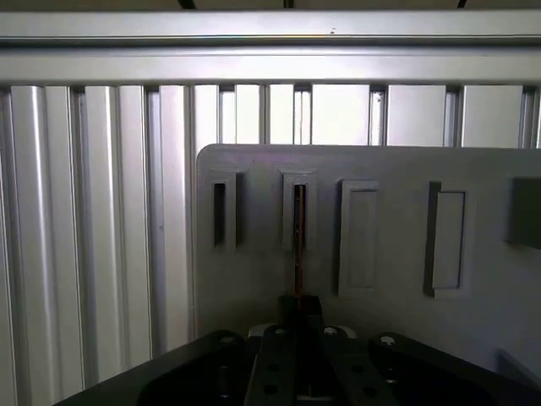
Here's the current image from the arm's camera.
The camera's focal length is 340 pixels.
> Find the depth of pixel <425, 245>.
Approximately 17.0 cm.
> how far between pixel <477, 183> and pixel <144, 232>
Approximately 17.6 cm.
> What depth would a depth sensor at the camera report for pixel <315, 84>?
Approximately 17.3 cm.
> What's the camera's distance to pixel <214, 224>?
Approximately 16.0 cm.
